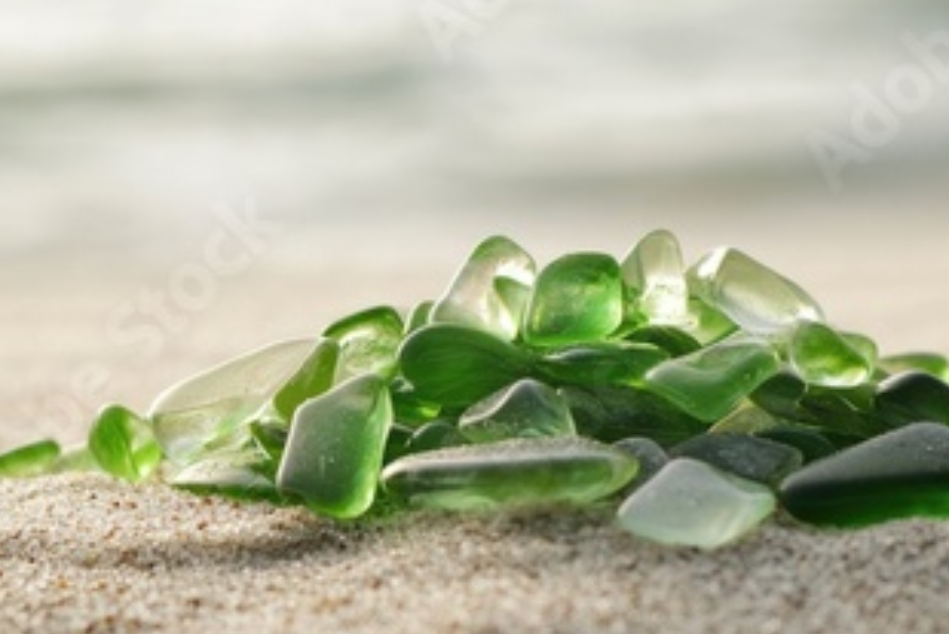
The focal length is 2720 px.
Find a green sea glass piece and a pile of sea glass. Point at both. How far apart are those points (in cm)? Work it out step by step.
Green sea glass piece: pixel (512, 476), depth ~ 30.5 cm
Pile of sea glass: pixel (604, 405), depth ~ 33.4 cm
Gap across the image ~ 1.3 cm
Depth gap = 33.4 - 30.5 = 2.9 cm
Total distance = sqrt(gap across the image**2 + depth gap**2) = sqrt(1.3**2 + 2.9**2) = 3.2 cm
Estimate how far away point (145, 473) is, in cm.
36.4
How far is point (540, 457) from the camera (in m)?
0.304
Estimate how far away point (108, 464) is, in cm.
36.3
